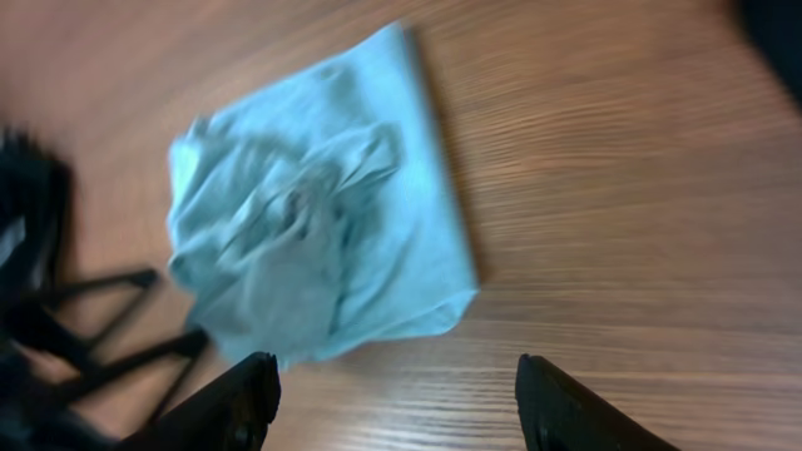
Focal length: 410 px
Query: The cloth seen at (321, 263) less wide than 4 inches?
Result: no
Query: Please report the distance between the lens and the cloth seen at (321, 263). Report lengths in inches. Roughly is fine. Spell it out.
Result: eleven inches
